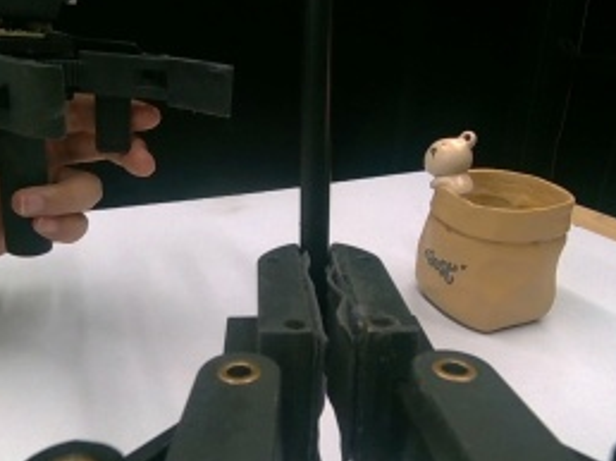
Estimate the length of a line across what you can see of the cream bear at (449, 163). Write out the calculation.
Physical size ≈ 2.7 cm
Endpoints: (447, 186), (452, 139)
Size in pixels = √((452 − 447)² + (186 − 139)²) = 47 px
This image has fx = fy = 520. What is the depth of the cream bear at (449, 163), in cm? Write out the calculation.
Distance from the camera = focal length × physical size ÷ size in pixels = 520 × 2.7 ÷ 47 = 29.9 cm
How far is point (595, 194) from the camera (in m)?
1.342
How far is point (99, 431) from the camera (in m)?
0.232
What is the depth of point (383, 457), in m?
0.077
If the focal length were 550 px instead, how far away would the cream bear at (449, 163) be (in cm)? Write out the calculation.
Distance from the camera = focal length × physical size ÷ size in pixels = 550 × 2.7 ÷ 47 = 31.6 cm
